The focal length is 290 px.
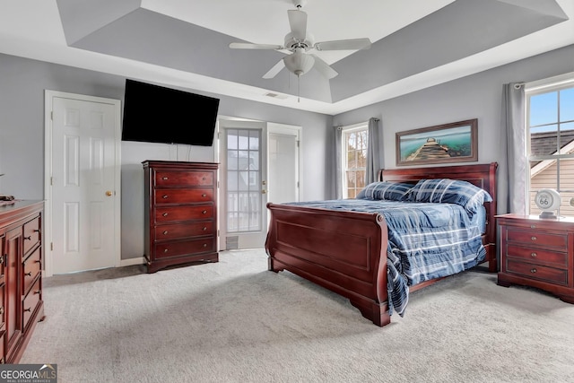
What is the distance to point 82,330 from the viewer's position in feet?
6.77

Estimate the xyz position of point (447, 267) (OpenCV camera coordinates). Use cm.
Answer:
(149, 71, 269)

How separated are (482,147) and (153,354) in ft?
13.4

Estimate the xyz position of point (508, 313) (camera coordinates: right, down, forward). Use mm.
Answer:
(1773, 978, 2314)

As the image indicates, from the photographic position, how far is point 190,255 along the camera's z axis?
376cm

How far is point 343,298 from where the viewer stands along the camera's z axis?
2.64 meters

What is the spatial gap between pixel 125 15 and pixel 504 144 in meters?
4.47

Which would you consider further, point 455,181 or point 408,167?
point 408,167

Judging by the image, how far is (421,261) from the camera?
2.46 meters

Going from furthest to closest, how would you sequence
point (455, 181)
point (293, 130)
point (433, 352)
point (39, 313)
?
point (293, 130)
point (455, 181)
point (39, 313)
point (433, 352)

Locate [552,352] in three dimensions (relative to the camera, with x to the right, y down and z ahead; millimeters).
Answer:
(1636, 991, 1781)

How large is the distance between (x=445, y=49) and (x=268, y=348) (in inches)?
142

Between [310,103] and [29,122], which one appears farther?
[310,103]

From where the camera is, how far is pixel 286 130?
5.21 metres

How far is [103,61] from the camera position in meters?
3.28

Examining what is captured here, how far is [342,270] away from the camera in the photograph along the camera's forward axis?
8.14 ft

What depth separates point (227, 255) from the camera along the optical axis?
14.3ft

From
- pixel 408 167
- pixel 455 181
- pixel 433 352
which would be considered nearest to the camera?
pixel 433 352

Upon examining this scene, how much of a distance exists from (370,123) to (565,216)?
281 cm

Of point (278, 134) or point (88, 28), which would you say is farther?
point (278, 134)

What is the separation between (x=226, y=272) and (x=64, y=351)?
1.82 metres

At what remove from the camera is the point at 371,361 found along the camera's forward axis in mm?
1700

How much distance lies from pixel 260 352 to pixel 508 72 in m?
3.99
